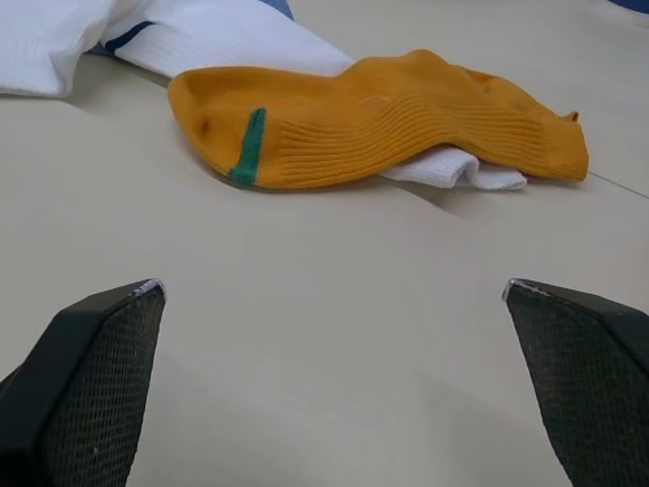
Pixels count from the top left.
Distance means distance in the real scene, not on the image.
measured distance point column 161, row 51 to point column 273, row 209 - 106 mm
point column 174, row 191 distance from point column 140, row 421 - 111 mm
point column 273, row 209 camera range - 185 mm
depth reading for point column 174, row 191 - 182 mm
nearest pick (point column 297, row 196, point column 161, row 51) - Point column 297, row 196
viewer distance to point column 140, row 421 - 86 mm
